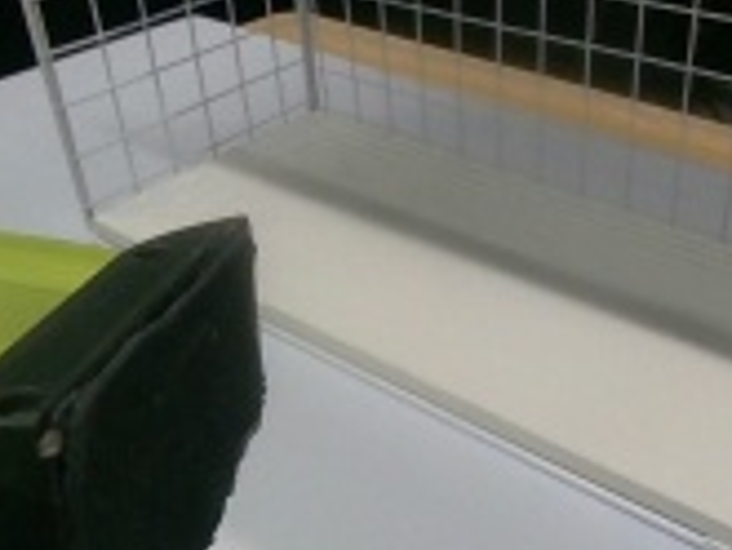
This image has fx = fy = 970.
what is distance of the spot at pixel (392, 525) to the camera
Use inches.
13.1in.
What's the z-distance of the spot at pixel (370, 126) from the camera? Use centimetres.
Depth: 56.1cm.
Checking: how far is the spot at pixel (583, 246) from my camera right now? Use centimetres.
The camera is 43.8cm from the spot at pixel (583, 246).
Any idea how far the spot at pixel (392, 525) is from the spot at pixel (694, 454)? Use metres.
About 0.106m.
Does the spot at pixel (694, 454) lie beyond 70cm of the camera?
no
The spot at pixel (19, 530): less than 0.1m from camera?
yes
